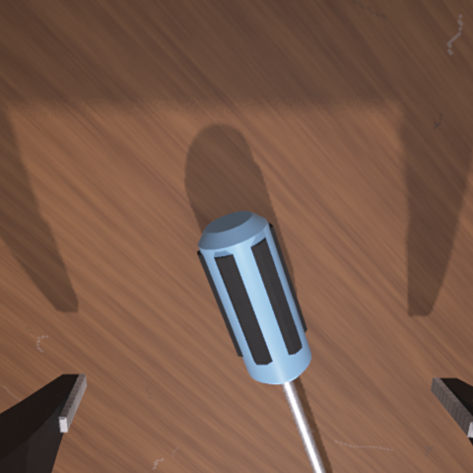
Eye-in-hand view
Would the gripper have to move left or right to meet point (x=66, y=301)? left
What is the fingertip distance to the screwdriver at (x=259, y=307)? roughly 2.8 cm
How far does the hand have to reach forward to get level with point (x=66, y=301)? roughly 1.2 cm
